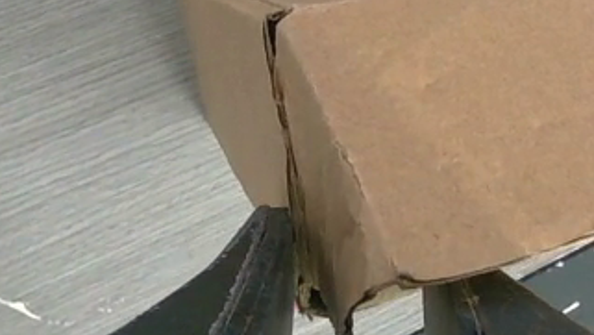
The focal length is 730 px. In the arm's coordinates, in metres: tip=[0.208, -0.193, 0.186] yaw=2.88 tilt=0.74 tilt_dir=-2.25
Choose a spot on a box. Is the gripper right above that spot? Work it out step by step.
Box: pixel (465, 106)
Going straight down, the gripper lands at: (219, 97)
Offset right in the image ~ 0.009 m
Offset up in the image ~ 0.029 m
Image right, in the arm's axes = (cos(yaw), sin(yaw)) = (cos(2.88), sin(2.88)) = (-0.966, 0.259)
Image up, in the arm's axes = (-sin(yaw), cos(yaw)) = (-0.259, -0.966)
Move = offset right * image right + offset up * image up = 0.009 * (-0.966, 0.259) + 0.029 * (-0.259, -0.966) = (-0.016, -0.026) m
Target = tip + move = (0.208, -0.193) + (-0.016, -0.026) = (0.192, -0.219) m
Distance to move = sqrt((-0.016)**2 + (-0.026)**2) = 0.031 m
Lined up (within 0.02 m)? 0.031 >= 0.02, so no
